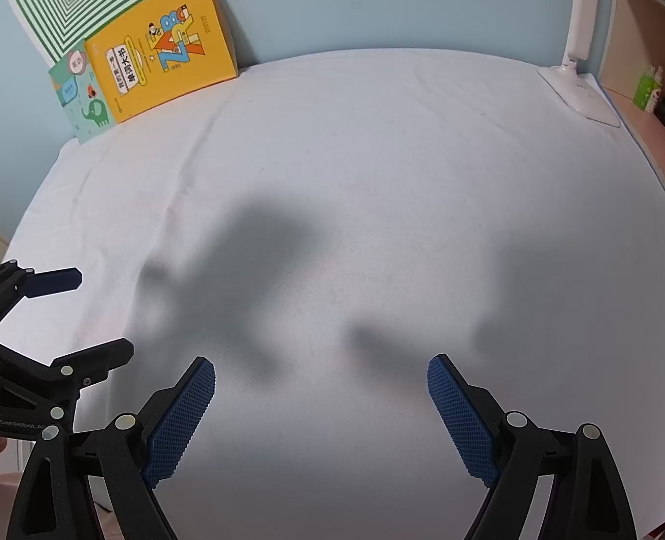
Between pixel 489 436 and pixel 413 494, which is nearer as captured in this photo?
pixel 489 436

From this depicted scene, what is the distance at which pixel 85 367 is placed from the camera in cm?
10.4

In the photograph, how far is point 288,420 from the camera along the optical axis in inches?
6.81

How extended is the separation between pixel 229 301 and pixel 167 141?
0.31 m

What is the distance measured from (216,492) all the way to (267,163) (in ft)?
0.97

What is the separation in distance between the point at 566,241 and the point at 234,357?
10.98 inches

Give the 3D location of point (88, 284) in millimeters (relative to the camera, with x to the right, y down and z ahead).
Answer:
(-291, 14, 267)

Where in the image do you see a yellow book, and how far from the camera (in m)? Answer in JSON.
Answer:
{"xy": [161, 82], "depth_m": 0.417}

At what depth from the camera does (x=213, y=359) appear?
0.20 metres

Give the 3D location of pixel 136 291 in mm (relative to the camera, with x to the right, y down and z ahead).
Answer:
(-191, 20, 244)

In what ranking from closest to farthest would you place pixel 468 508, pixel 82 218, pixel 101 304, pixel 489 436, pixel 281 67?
1. pixel 489 436
2. pixel 468 508
3. pixel 101 304
4. pixel 82 218
5. pixel 281 67

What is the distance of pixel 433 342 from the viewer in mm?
180

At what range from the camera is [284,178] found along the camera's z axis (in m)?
0.27

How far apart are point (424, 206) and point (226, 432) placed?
0.740ft

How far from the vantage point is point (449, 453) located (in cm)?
14.6

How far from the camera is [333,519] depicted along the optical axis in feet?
0.45

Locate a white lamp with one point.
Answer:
(579, 82)

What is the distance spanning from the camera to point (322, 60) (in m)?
0.39

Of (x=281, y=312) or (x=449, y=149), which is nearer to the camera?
(x=281, y=312)
